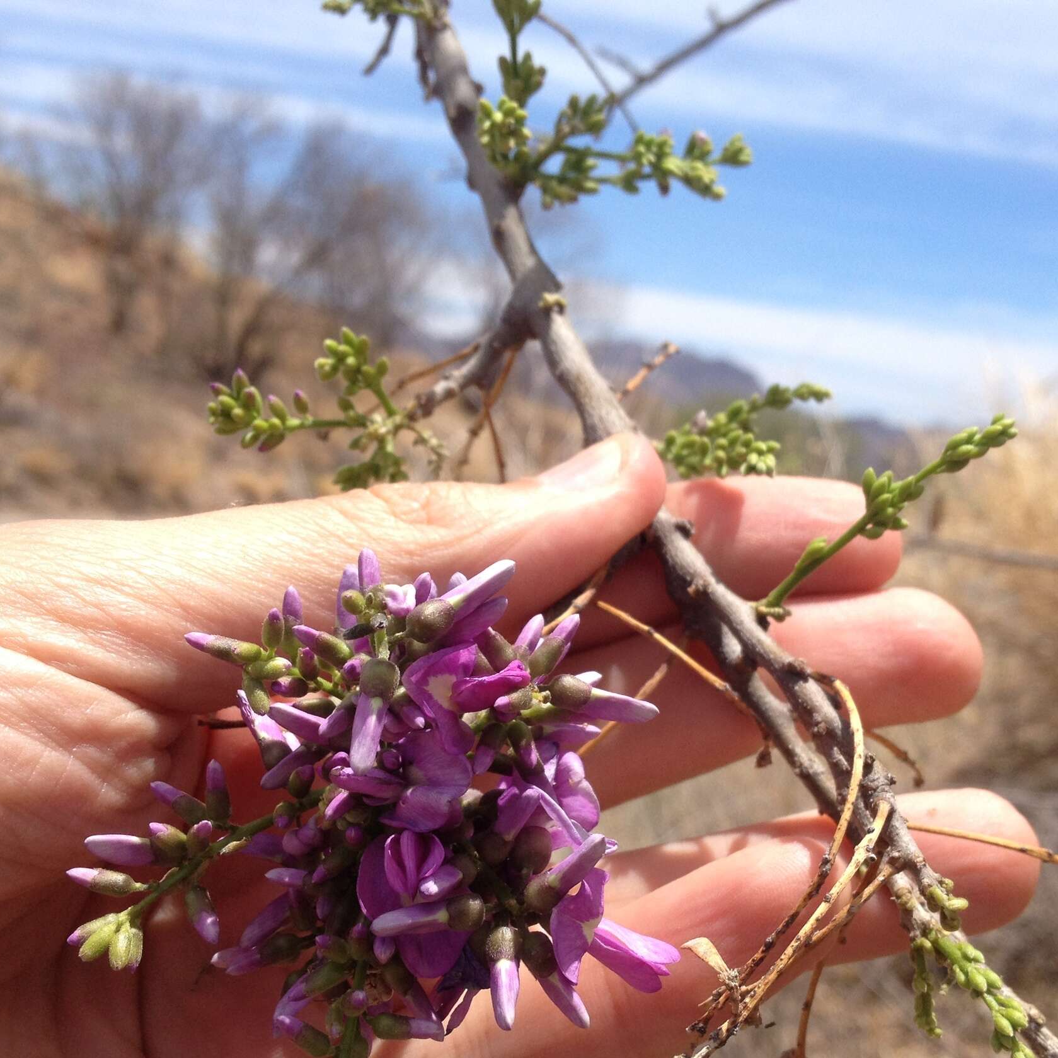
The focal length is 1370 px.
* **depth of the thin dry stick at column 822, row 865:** 15 cm
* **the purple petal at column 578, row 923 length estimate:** 1 cm
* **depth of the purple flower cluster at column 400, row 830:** 14 cm
